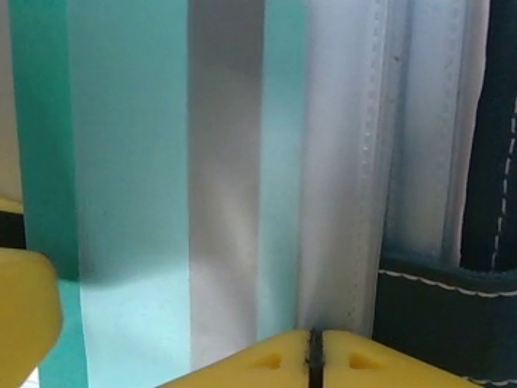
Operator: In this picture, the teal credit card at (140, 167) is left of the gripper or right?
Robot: left
